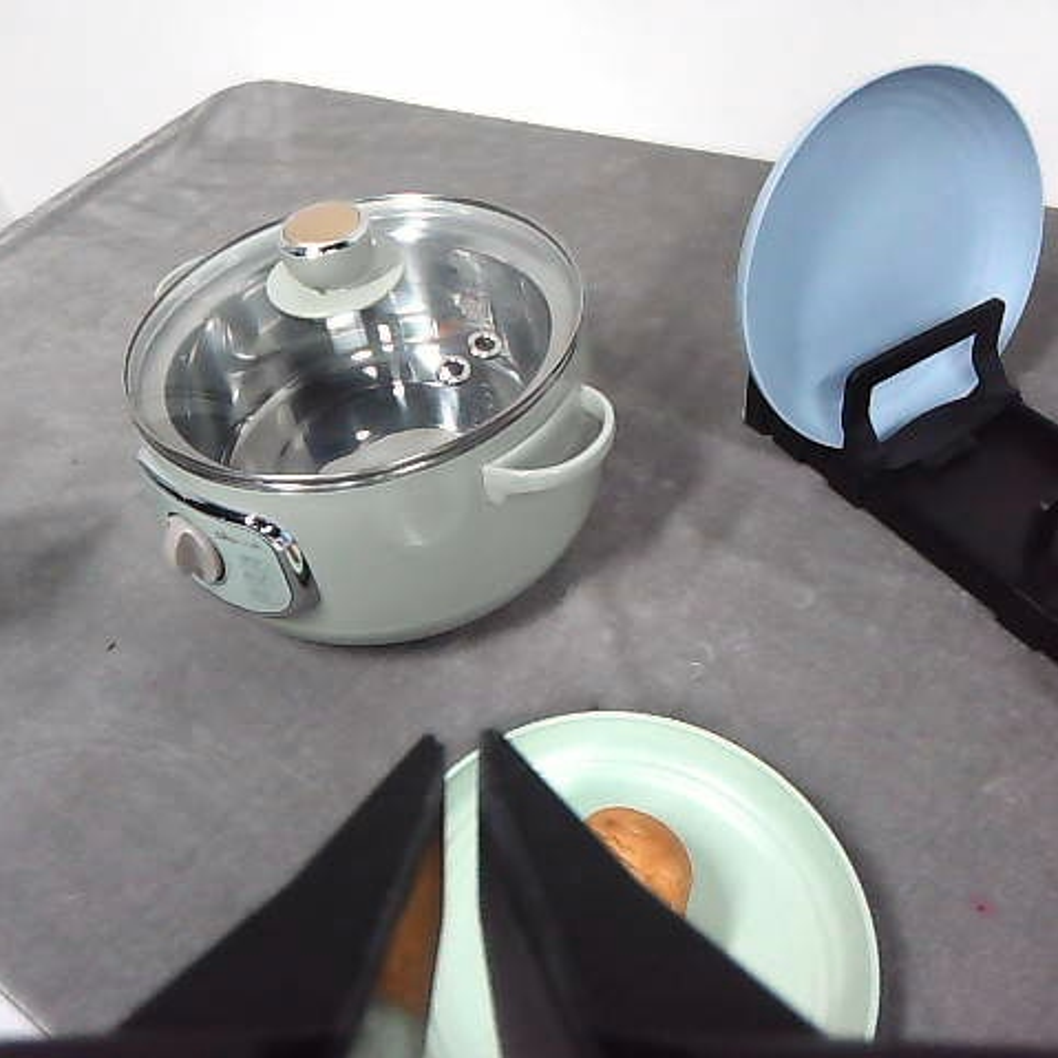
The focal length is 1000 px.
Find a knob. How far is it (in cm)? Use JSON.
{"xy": [191, 553], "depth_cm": 48.6}
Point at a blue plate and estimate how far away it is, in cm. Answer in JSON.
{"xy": [897, 219], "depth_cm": 54.8}
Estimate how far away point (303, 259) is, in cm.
47.6
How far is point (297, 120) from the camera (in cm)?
101.6
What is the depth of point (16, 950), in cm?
45.6
